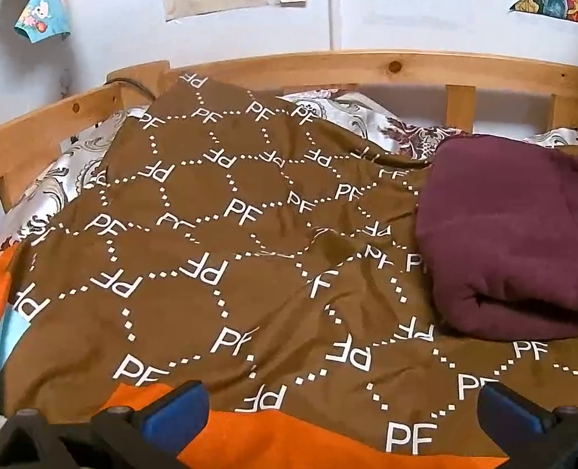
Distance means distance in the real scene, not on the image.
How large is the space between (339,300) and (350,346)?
0.04 m

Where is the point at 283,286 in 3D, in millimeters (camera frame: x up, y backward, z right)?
(-41, -337, -5)

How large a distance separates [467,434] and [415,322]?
0.381 ft

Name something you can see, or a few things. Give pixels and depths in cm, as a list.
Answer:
- orange sheet (317, 456): 22.3 cm
- brown cover (204, 252): 35.4 cm

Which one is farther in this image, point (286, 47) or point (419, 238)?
point (286, 47)

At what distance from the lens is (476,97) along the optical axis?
0.63 m

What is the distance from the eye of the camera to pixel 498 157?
440 millimetres

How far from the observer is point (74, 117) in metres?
0.55

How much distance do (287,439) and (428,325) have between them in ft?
0.54

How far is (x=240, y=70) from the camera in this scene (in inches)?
26.25

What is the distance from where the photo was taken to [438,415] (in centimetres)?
25.1

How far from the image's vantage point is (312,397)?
26.5 centimetres

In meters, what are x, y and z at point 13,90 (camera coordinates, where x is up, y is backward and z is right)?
(0.354, -0.797, -0.655)

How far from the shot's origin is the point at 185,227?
0.38 metres

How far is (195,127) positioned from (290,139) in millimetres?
130

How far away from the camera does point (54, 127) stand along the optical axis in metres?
0.51

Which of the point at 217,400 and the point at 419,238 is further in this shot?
the point at 419,238

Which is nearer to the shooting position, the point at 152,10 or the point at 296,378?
the point at 296,378
